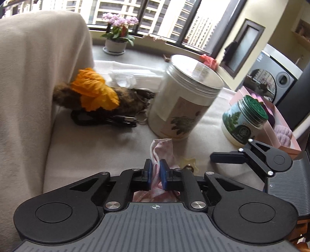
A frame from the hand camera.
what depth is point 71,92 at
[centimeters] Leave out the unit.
15.6
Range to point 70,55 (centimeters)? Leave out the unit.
16.9
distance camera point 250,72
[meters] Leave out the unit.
1.487
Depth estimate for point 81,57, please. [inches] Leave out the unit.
8.3
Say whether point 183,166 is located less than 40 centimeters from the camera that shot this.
yes
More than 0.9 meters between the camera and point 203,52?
yes
